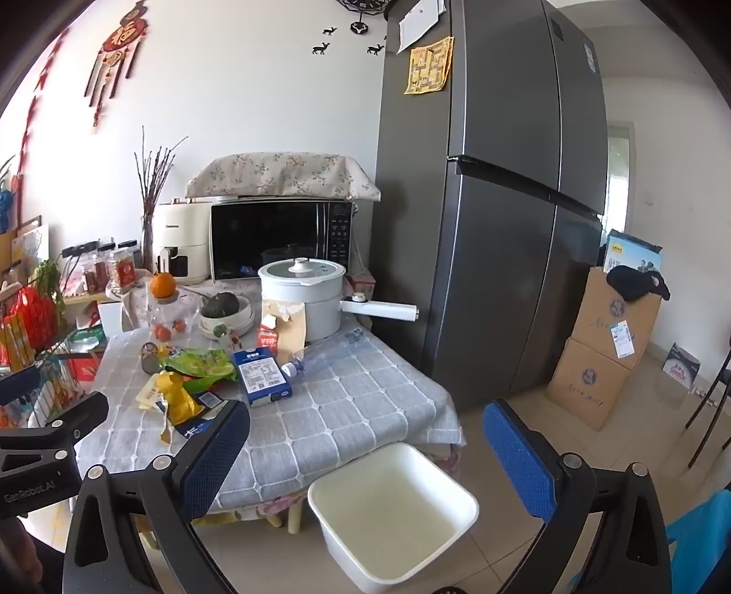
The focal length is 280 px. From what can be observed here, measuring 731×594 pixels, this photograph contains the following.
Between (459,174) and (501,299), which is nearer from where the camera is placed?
(459,174)

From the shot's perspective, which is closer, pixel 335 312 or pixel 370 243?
pixel 335 312

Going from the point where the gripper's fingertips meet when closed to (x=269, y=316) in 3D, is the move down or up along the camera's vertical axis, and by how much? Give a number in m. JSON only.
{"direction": "up", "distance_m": 0.047}

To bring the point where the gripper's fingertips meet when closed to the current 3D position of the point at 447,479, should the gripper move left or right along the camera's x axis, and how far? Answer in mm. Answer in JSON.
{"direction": "right", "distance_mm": 137}

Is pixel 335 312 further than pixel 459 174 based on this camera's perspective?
Yes

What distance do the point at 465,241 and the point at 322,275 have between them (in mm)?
371

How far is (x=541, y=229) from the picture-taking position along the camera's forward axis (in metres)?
0.727

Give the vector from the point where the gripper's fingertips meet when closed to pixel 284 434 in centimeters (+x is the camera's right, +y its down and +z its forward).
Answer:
(-14.1, 15.6, 30.6)

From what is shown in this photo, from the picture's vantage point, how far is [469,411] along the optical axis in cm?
94.7

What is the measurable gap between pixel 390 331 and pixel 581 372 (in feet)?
2.650

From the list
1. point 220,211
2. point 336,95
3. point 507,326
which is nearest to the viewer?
point 220,211

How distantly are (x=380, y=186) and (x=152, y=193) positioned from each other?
928mm

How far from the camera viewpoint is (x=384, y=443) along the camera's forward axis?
0.471 m

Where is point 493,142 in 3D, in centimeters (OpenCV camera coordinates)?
(32.2, -45.6, 56.0)

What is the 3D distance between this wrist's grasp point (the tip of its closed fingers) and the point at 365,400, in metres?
0.424

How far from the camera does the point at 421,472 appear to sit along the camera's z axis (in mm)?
470

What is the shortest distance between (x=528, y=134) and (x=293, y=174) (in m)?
0.705

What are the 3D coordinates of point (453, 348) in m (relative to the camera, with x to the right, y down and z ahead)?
(0.248, 0.079, 0.778)

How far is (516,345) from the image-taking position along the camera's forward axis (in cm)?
88.9

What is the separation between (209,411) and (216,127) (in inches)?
41.67

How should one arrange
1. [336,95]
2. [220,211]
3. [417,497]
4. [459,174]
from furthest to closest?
1. [336,95]
2. [220,211]
3. [459,174]
4. [417,497]

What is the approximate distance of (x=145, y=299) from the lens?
0.737 meters

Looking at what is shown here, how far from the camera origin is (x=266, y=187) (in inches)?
28.00

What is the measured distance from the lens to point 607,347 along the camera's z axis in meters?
0.770

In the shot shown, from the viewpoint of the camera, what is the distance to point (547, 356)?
1.011 m

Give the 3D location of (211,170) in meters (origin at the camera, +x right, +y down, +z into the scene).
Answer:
(-0.443, -0.428, 0.625)

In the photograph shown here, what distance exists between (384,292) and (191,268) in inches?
28.62
